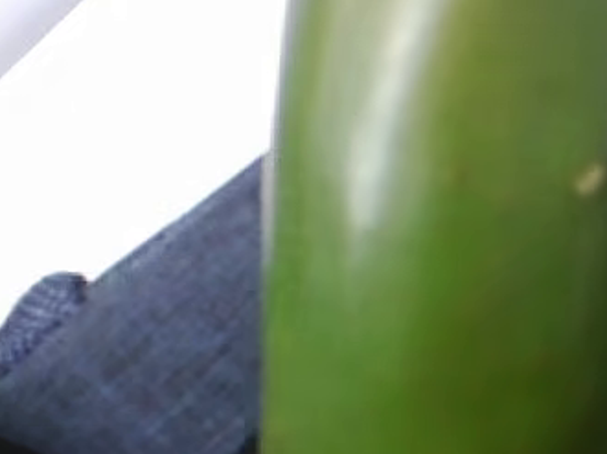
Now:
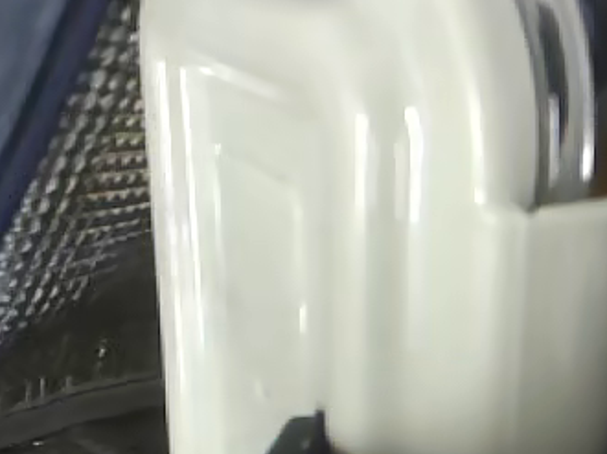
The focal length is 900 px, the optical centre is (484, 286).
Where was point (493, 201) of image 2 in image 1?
out of view
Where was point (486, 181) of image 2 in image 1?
out of view
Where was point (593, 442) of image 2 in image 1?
moved
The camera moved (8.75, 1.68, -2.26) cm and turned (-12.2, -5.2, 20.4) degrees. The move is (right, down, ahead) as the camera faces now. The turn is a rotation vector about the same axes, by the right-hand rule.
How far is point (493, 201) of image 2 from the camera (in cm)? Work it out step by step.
In image 1: out of view, so can't triangulate
Estimated depth ≈ 8.4 cm
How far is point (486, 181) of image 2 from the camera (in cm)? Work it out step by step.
In image 1: out of view, so can't triangulate
Estimated depth ≈ 8.4 cm
